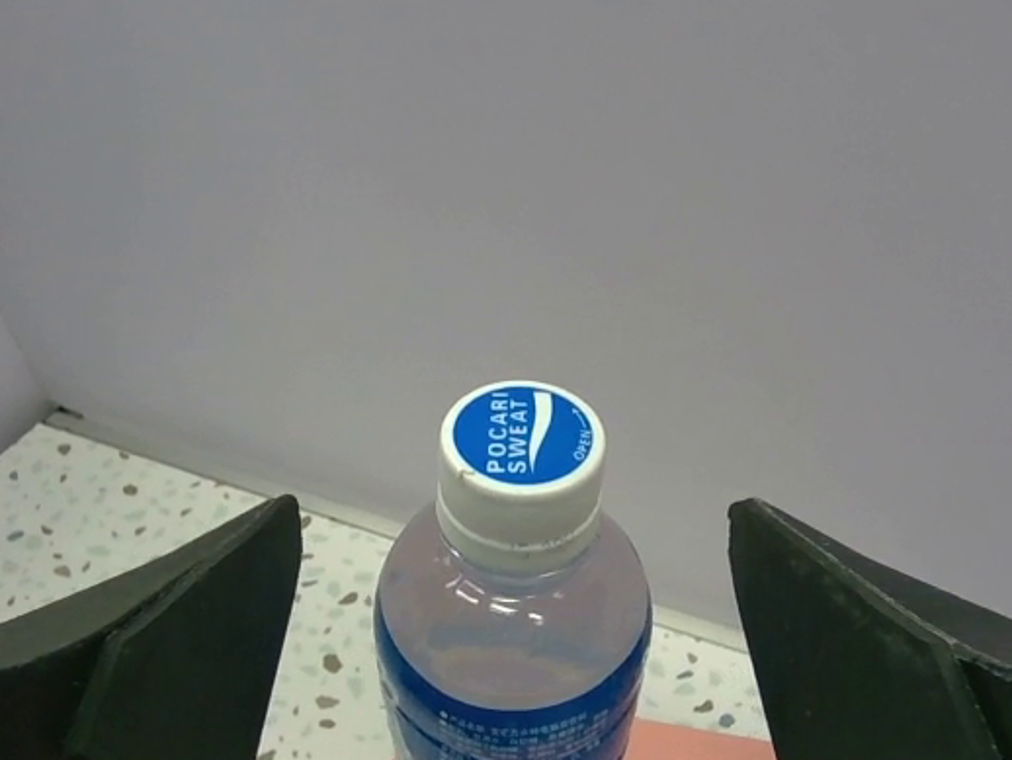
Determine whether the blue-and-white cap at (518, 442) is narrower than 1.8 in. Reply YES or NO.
YES
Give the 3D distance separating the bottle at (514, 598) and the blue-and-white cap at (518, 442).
1.3 in
